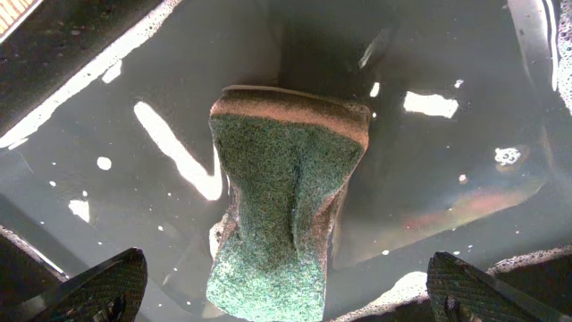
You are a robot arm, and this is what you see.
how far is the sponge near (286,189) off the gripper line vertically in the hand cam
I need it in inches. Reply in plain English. Viewed through the wrist-mounted camera, the sponge near (286,189) is displaced vertically from the gripper's boresight by 0.9 inches up.
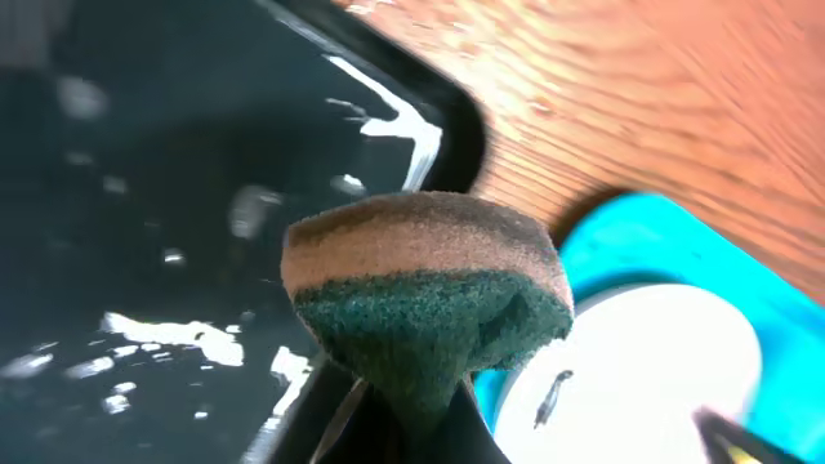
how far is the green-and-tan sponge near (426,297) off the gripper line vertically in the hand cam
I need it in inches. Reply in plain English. Viewed through the wrist-mounted camera, the green-and-tan sponge near (426,297) is displaced vertically from the gripper's boresight by 1.2 inches up.
